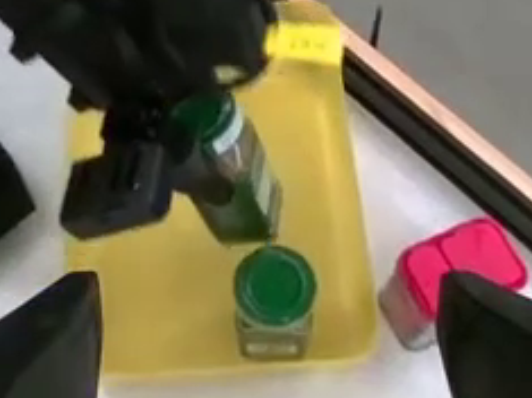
Query: Could you tell me whether the green-lidded jar @ (272, 274) would fit into a gap 6 centimeters wide?
Result: yes
Query: How long would a straight line from the green-lidded jar @ (272, 274) to the yellow tray @ (161, 265) be in cm?
Result: 14.0 centimeters
